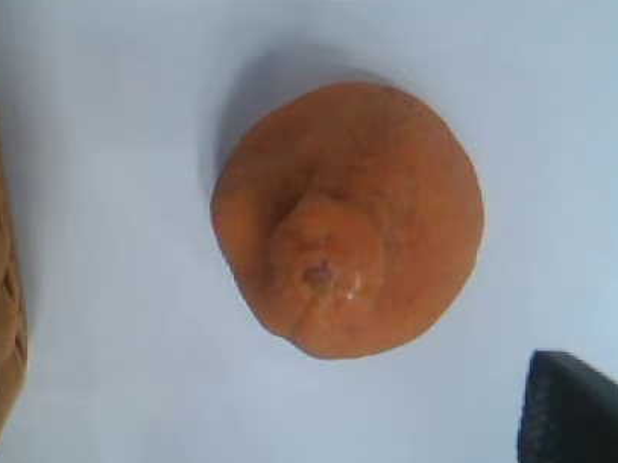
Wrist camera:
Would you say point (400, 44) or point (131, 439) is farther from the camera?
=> point (131, 439)
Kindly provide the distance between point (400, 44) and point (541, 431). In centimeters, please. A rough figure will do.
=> 14 cm
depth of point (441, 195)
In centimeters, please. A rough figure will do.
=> 21 cm
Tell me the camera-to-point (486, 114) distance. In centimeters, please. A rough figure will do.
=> 23 cm
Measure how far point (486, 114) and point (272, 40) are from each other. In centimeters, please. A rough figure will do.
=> 7 cm
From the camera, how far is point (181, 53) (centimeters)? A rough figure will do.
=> 24 cm
